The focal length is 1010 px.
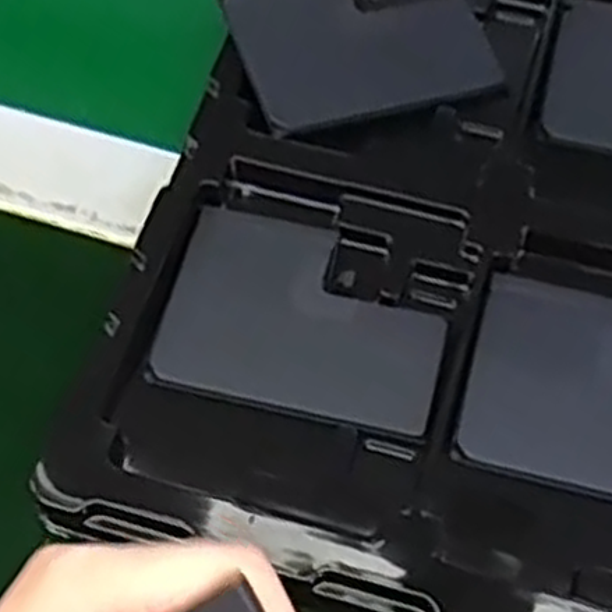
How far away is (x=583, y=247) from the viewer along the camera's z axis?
34.3cm

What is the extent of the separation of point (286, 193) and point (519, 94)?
0.329ft

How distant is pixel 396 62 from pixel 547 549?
190mm

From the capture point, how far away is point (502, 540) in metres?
0.292

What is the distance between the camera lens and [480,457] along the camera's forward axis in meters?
0.307

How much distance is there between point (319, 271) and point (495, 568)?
115 mm

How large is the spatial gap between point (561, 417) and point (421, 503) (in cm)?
5.4

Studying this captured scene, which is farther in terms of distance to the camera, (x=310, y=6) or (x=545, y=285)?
(x=310, y=6)

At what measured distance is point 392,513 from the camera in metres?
0.296

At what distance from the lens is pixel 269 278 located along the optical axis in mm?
341

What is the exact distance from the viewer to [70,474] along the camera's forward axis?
29.4 cm

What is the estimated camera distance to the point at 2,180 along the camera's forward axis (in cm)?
38.1

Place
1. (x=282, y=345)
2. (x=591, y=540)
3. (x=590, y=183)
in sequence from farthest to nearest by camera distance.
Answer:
(x=590, y=183)
(x=282, y=345)
(x=591, y=540)

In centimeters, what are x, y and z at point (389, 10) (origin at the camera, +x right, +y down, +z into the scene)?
(3.2, -11.0, 39.7)

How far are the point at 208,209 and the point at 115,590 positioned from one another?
163 millimetres

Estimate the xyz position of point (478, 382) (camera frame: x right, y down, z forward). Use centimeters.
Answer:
(5.5, 2.5, 31.8)

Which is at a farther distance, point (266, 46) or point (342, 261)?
point (266, 46)

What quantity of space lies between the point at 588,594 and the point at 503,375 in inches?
2.91

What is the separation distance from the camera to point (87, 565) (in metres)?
0.226

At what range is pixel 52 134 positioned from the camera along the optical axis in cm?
38.6

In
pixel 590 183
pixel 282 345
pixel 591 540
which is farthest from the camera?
pixel 590 183

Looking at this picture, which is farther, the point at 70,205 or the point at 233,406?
the point at 70,205

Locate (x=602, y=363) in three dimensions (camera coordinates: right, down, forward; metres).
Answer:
(0.095, 0.019, 0.324)
